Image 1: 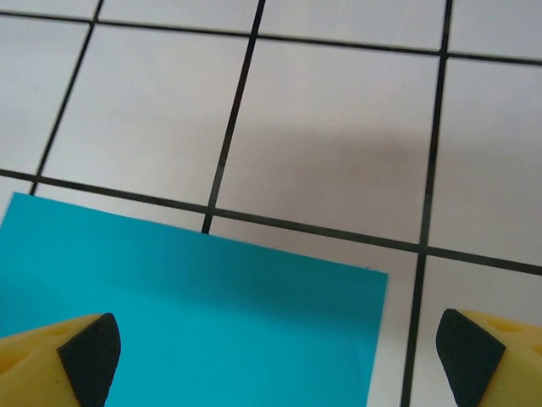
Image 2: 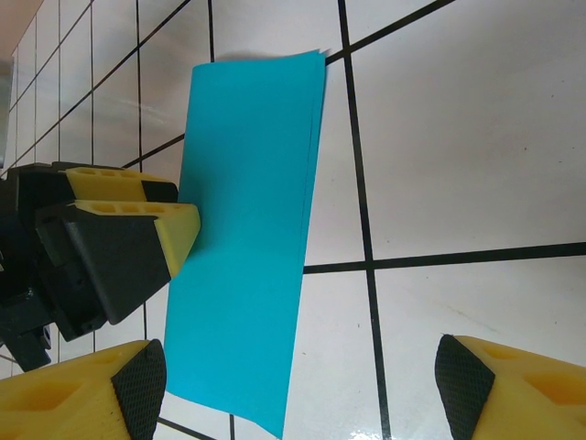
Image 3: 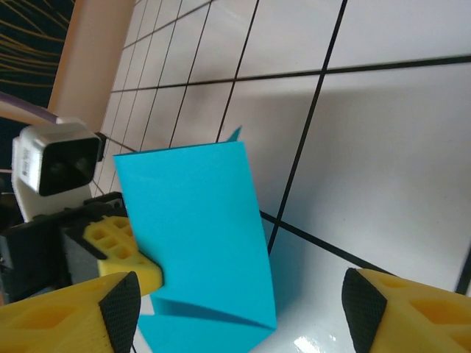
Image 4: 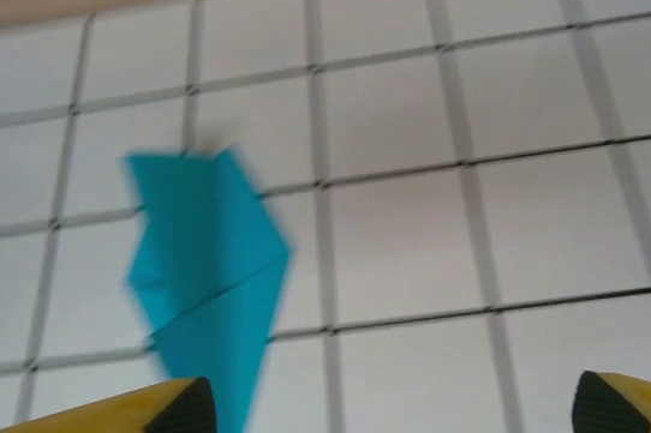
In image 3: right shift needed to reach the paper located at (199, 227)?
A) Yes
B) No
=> B) No
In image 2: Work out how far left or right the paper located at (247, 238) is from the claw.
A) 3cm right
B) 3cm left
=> B) 3cm left
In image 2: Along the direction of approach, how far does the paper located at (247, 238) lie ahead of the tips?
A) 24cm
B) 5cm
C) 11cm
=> C) 11cm
